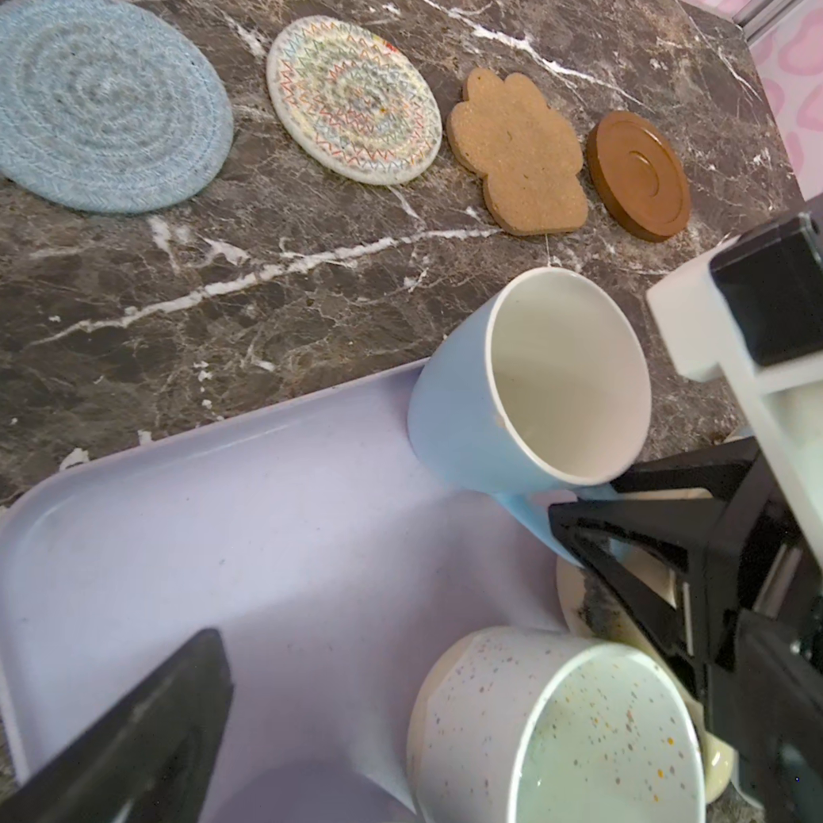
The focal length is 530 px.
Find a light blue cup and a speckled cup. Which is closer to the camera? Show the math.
Light blue cup: pixel (461, 417), depth ≈ 21.5 cm
Speckled cup: pixel (479, 738), depth ≈ 18.4 cm
Comparison: 18.4 < 21.5
Closer: speckled cup
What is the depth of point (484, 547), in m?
0.285
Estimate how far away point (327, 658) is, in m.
0.233
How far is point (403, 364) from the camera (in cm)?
29.4
